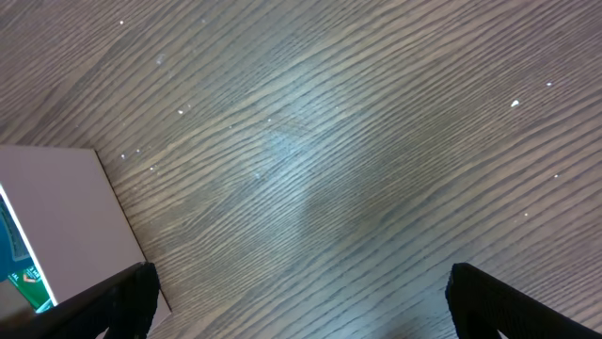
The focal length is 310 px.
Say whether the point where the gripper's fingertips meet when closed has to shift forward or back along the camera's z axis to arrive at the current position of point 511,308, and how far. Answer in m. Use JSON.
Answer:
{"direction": "back", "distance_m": 0.029}

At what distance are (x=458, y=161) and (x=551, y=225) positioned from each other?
98 millimetres

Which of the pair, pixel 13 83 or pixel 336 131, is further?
pixel 13 83

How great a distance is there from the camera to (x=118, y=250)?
0.920 feet

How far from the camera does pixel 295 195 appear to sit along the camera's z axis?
29.1cm

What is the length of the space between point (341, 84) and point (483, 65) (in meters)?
0.126

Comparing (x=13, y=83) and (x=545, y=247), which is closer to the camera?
(x=545, y=247)

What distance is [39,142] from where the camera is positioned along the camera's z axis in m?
0.320

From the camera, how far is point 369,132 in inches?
11.10

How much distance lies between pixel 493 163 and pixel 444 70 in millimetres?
94

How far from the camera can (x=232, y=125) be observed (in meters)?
0.296

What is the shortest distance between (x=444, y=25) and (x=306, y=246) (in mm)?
238

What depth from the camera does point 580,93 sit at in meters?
0.261

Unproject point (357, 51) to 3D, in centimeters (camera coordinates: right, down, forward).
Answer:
(5.5, -10.8, 28.1)

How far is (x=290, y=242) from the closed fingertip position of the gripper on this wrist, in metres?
0.202

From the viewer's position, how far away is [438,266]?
0.279m

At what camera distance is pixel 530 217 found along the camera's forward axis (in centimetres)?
26.9

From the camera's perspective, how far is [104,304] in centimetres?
7.2

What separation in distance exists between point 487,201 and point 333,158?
0.144 meters

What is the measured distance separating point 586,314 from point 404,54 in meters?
0.279

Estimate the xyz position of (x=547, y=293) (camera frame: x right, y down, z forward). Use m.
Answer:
(0.222, 0.111, 0.269)

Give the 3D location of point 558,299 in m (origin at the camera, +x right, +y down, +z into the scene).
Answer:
(0.231, 0.117, 0.268)

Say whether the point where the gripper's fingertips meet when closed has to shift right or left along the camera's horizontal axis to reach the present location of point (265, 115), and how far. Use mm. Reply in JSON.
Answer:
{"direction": "left", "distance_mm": 31}

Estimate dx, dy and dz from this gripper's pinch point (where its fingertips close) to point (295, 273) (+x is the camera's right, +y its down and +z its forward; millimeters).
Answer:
(-2, 66, 199)
